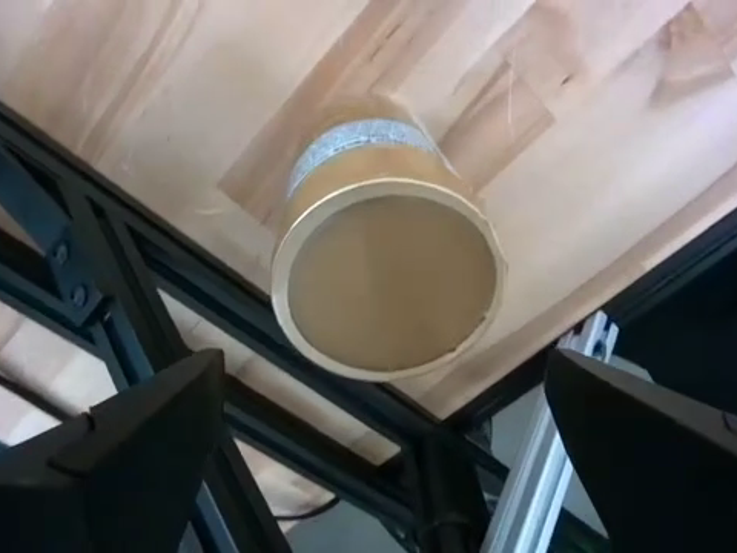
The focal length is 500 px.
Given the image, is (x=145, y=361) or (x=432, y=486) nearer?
(x=145, y=361)

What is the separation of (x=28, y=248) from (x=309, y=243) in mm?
182

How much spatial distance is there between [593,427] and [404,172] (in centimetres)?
6.4

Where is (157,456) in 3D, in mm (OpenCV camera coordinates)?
(-32, 28, 74)

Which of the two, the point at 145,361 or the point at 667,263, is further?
the point at 667,263

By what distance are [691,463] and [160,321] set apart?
0.16 metres

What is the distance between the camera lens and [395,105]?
8.15 inches

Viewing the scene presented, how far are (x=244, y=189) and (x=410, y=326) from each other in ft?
0.41

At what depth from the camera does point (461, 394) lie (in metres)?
0.29

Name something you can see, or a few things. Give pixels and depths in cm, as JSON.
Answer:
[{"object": "round cardboard tube", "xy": [383, 238], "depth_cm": 11.6}]

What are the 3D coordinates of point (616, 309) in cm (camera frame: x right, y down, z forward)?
(13.0, 1.7, 26.7)

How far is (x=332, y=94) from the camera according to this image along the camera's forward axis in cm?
20.3

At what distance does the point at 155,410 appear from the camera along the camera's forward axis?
0.240 ft

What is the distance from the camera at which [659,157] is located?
0.743 ft

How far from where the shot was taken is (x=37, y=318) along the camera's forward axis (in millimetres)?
221

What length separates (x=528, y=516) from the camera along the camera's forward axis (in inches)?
8.86

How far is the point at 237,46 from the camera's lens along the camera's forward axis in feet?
0.63

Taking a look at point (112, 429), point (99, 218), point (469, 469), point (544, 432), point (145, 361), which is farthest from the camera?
point (469, 469)
